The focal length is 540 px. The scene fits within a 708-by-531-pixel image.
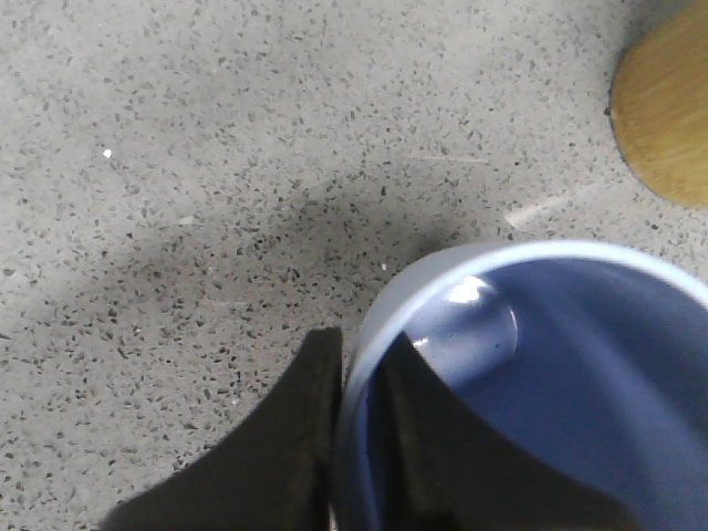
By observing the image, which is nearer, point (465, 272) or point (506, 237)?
point (465, 272)

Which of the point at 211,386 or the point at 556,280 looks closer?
the point at 556,280

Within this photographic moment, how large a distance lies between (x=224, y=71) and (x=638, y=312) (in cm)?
15.9

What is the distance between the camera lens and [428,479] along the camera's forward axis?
67 mm

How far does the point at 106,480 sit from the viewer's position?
7.27 inches

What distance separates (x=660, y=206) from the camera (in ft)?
0.729

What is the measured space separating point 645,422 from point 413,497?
90 mm

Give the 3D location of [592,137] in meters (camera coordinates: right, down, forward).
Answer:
(0.096, -0.042, 0.221)

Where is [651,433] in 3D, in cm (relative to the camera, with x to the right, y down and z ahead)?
(6.9, 4.5, 12.8)

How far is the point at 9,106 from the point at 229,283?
0.321ft

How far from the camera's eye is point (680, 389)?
120mm

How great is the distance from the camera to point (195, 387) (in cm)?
19.1

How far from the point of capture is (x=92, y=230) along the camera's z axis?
0.627 ft

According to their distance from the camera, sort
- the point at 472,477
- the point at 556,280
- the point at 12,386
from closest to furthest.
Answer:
the point at 472,477
the point at 556,280
the point at 12,386

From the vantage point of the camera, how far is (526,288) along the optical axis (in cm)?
16.9

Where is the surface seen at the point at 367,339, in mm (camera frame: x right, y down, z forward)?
(2, 19, 104)

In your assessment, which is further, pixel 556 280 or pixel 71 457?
pixel 71 457

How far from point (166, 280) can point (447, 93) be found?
12.8 centimetres

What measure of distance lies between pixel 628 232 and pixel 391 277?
9.9cm

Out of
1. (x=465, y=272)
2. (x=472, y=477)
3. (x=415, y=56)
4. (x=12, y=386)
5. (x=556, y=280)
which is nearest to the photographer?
(x=472, y=477)

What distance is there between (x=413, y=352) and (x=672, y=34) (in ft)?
0.528

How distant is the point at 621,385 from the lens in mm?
138

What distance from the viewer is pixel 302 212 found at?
0.663 feet
